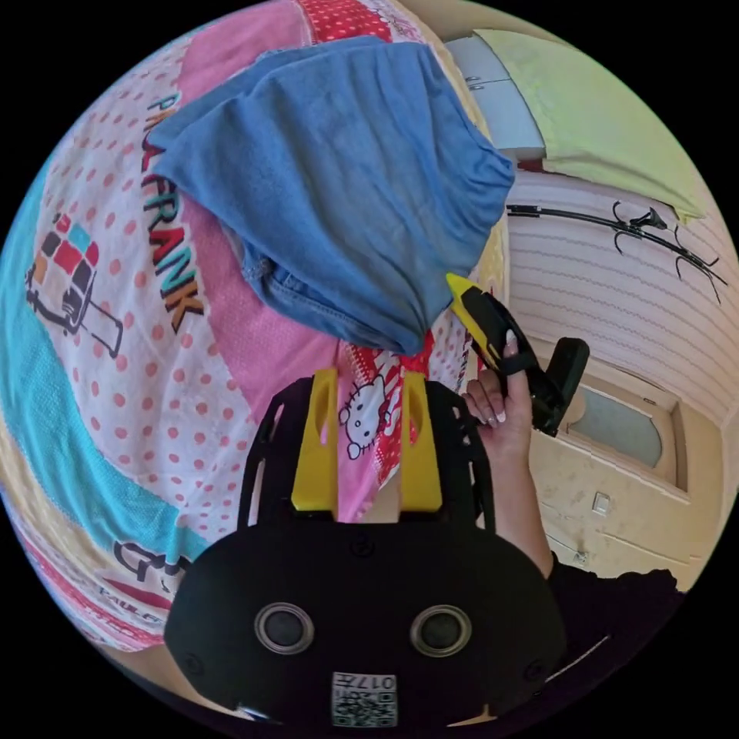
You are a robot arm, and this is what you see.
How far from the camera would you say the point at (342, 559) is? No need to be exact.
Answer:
4 centimeters.
